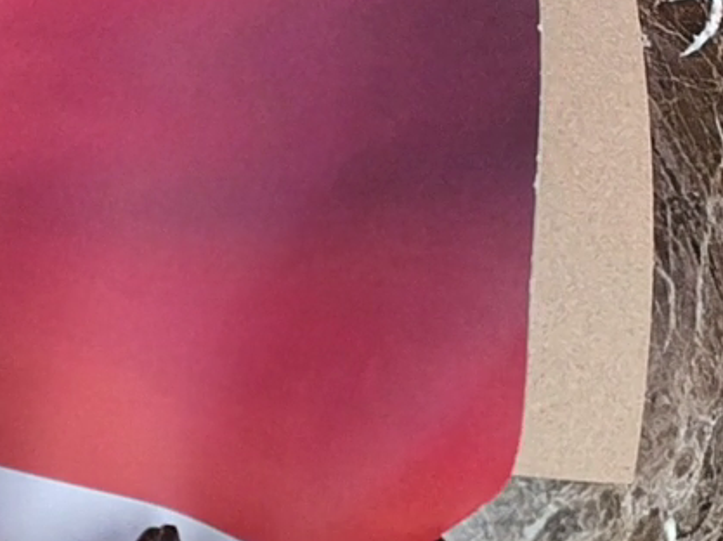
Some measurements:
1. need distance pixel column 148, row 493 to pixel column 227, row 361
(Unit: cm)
That's roughly 2.9 cm.
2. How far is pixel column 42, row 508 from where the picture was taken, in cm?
The camera is 9.6 cm from pixel column 42, row 508.
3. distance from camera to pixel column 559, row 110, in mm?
About 143 mm.
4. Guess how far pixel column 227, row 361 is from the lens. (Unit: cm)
10.4 cm or so.
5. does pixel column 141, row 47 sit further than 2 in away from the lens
Yes.
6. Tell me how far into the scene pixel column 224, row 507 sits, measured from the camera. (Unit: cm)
Maybe 9.8 cm.
